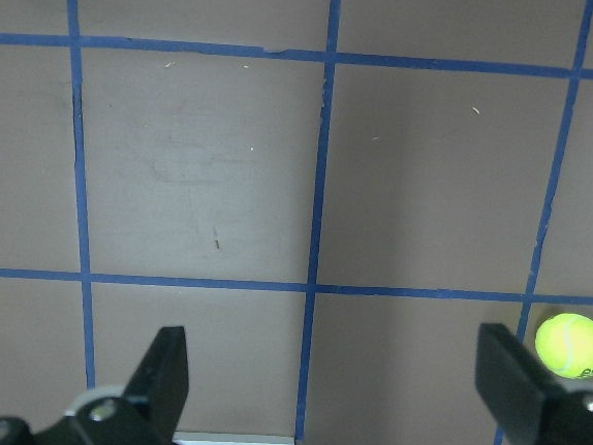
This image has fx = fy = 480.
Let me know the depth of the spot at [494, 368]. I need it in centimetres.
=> ~13.2 centimetres
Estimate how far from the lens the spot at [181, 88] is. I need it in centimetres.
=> ~46.1 centimetres
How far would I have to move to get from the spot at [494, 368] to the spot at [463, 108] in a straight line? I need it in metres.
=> ~0.389 metres
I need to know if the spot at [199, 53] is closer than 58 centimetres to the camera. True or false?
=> true
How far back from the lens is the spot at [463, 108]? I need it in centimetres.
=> ~47.3 centimetres
